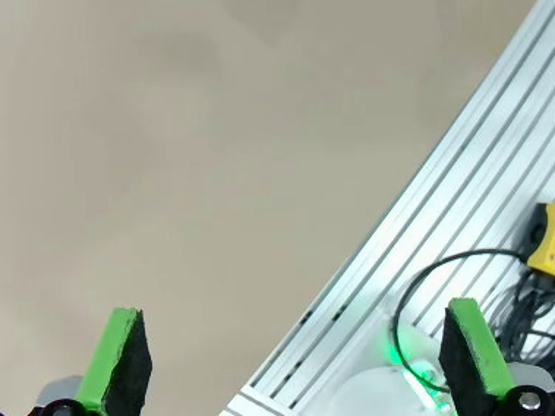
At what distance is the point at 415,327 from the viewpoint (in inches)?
24.93

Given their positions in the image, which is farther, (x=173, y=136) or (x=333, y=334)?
(x=333, y=334)

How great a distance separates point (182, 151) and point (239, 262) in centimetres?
10.7

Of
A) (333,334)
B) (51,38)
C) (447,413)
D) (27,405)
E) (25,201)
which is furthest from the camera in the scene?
(333,334)

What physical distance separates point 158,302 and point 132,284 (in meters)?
0.028

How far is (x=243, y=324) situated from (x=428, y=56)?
28.7 cm

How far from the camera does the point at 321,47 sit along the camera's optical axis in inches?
16.77

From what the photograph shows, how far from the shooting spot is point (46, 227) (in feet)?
1.449

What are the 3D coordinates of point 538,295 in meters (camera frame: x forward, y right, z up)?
(0.609, 0.326, -0.114)

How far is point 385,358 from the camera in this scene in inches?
25.20

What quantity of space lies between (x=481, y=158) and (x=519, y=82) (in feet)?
0.347

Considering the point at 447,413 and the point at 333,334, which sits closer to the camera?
the point at 447,413

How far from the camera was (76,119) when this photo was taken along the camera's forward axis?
0.425 metres

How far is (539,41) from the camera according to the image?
57.5 centimetres

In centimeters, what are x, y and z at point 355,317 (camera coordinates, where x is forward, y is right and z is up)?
(63.1, 9.3, -13.3)

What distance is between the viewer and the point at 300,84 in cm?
43.1

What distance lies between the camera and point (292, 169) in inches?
17.55

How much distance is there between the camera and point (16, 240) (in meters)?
0.442

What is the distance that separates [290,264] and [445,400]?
288 millimetres

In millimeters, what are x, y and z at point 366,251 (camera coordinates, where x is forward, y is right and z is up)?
(614, 104, -51)

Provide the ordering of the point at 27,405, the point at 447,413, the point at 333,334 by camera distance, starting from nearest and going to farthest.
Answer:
the point at 27,405
the point at 447,413
the point at 333,334

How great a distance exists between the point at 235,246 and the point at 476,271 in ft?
1.096

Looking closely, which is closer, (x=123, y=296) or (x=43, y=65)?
(x=43, y=65)
